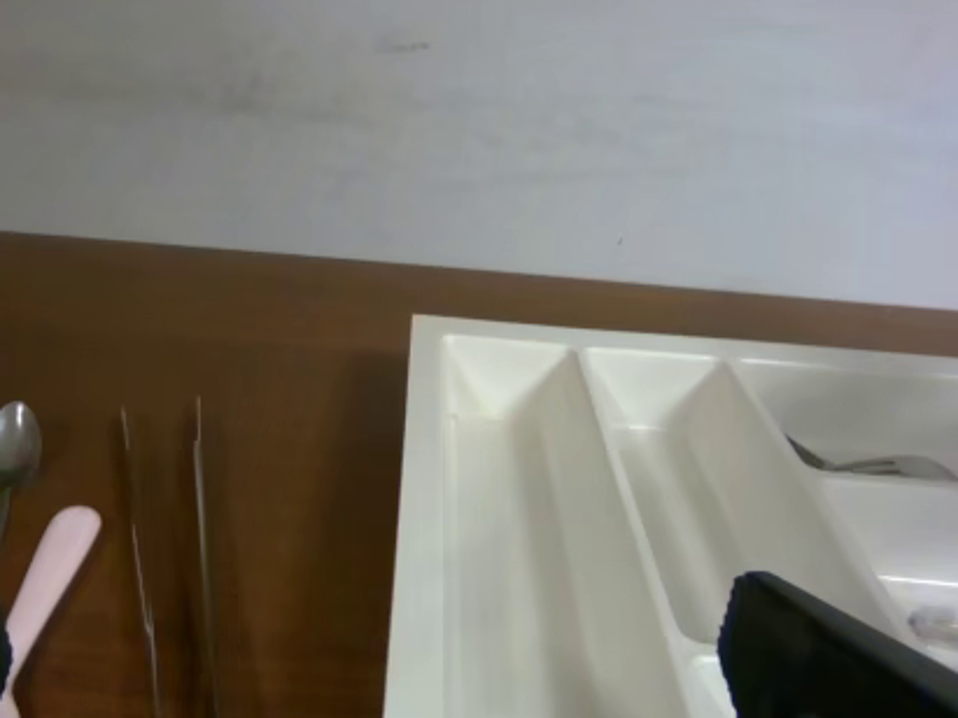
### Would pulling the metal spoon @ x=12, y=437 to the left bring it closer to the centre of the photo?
No

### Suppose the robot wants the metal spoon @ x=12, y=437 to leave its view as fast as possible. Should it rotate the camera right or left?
Right

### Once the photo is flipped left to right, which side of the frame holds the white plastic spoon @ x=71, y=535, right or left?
Right

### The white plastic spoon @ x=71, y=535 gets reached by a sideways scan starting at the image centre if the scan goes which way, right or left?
Left

